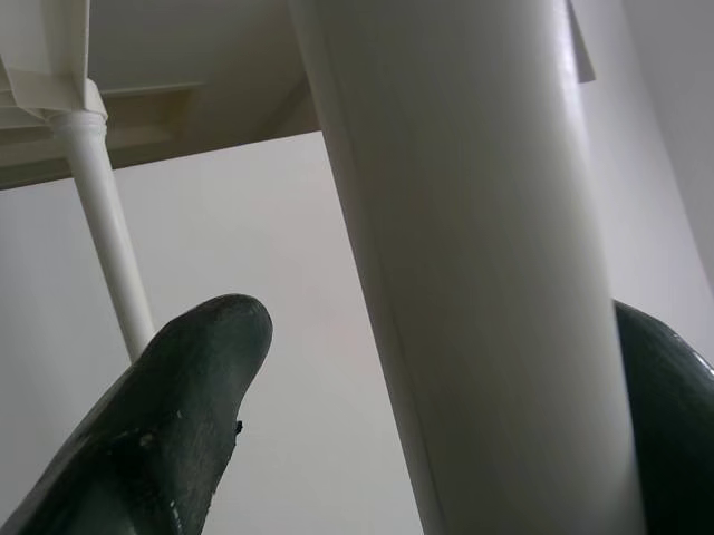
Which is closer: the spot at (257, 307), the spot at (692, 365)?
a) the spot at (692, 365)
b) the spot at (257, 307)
a
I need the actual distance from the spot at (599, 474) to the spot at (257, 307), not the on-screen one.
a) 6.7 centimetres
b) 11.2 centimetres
a
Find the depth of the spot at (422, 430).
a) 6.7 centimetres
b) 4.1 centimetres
a
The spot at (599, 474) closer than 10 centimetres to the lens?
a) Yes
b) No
a
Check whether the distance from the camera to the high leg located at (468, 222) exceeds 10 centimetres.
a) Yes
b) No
b
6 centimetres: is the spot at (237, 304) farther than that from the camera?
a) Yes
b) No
a
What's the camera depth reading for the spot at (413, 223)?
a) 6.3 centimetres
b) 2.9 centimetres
a
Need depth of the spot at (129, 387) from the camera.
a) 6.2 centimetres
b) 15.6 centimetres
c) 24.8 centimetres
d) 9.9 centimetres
a
